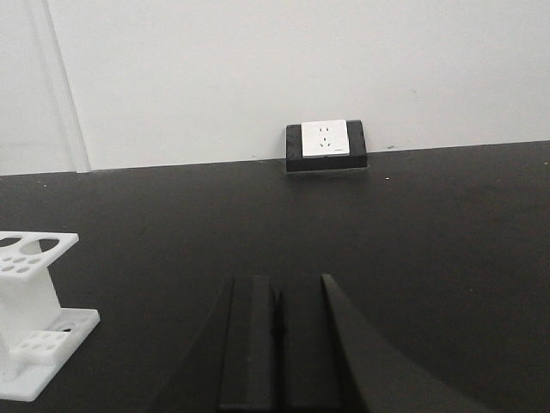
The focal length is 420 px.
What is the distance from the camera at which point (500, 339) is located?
0.348 metres

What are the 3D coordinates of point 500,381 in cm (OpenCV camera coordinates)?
(16.3, 13.5, 30.8)

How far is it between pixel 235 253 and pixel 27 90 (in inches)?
24.58

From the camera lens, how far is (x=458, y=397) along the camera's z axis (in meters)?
0.065

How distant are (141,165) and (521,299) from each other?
0.729 m

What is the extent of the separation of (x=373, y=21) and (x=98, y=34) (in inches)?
19.94

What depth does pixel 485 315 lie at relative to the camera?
37.6cm

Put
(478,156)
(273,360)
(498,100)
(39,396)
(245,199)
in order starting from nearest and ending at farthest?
(273,360) → (39,396) → (245,199) → (478,156) → (498,100)

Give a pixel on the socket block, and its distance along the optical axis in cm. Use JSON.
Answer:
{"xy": [325, 149], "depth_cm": 76.1}

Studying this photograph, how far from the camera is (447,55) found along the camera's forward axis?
0.776m

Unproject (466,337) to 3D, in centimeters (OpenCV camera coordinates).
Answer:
(15.8, 11.8, 35.2)

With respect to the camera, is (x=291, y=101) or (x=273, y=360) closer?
(x=273, y=360)

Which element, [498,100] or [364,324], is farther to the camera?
[498,100]

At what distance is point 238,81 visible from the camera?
2.674ft

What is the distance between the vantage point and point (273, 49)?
788mm

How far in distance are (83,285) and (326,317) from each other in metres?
0.444

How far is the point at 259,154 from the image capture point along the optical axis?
870 millimetres

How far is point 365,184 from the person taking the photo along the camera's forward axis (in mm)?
664
